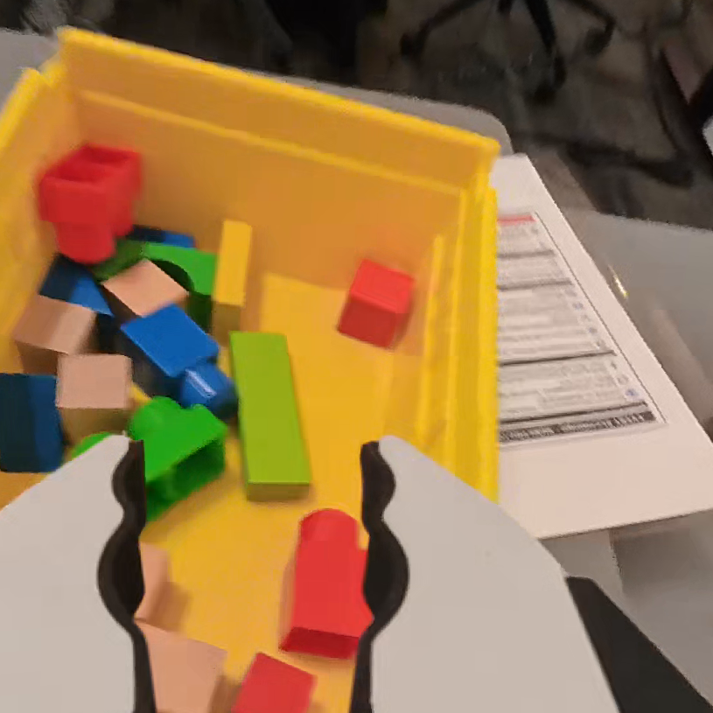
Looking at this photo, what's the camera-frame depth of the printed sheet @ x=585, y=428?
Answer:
0.409m.
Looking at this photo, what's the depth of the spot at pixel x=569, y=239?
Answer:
0.514m.
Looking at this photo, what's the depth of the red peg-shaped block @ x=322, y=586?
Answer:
0.268m.
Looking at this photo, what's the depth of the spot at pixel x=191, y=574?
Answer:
0.286m.
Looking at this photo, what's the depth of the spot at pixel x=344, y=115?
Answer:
0.358m.
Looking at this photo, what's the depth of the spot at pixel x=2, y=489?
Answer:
0.287m.
